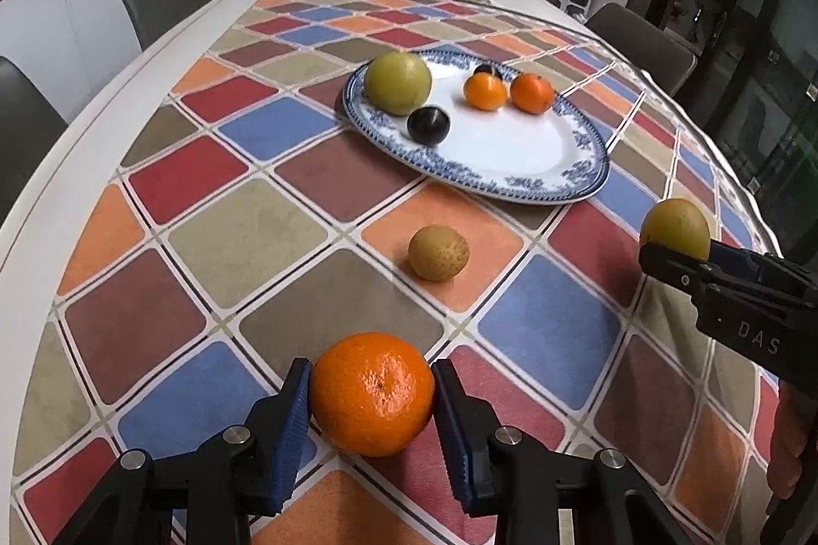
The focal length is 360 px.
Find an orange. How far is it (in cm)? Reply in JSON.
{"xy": [370, 385], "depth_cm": 9.9}
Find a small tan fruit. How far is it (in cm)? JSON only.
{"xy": [439, 251], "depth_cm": 15.7}
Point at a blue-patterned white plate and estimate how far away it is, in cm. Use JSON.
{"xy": [513, 156], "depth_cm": 23.2}
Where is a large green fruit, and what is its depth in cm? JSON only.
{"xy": [397, 84], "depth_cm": 21.8}
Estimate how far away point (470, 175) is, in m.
0.201
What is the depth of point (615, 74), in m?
0.421
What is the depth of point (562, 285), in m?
0.177
